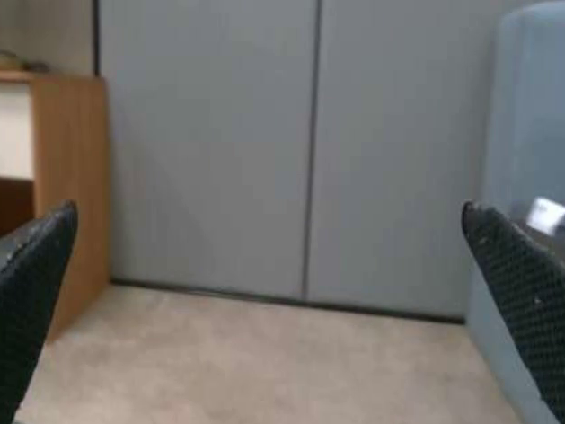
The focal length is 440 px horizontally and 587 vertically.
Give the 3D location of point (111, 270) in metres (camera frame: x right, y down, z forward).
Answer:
(-0.485, 0.125, 1.187)

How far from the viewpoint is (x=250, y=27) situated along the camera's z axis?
1.04 m

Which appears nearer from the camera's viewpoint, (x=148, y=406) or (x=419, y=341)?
(x=148, y=406)

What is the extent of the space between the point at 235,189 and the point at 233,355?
1.111ft

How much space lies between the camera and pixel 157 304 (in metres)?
1.11

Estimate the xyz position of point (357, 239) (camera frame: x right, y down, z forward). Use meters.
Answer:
(0.185, 0.052, 1.135)

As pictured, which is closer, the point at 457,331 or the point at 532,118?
the point at 532,118

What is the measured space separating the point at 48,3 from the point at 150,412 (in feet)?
2.71

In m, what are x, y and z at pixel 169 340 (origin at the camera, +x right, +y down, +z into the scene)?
(-0.258, 0.217, 0.961)

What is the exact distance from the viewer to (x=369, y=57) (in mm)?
1042

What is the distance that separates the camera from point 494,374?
0.94m

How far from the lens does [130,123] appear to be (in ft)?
3.63

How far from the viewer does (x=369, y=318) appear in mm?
1152

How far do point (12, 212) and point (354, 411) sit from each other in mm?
948

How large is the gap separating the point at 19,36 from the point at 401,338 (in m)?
1.13

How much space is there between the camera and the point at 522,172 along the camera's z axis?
879 mm

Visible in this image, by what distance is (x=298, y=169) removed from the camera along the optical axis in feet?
3.64

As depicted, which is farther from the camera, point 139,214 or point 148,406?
point 139,214

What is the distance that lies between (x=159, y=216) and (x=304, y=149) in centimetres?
41.1

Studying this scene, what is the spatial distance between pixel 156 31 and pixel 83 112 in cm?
23.8

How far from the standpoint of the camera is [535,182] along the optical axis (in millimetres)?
877
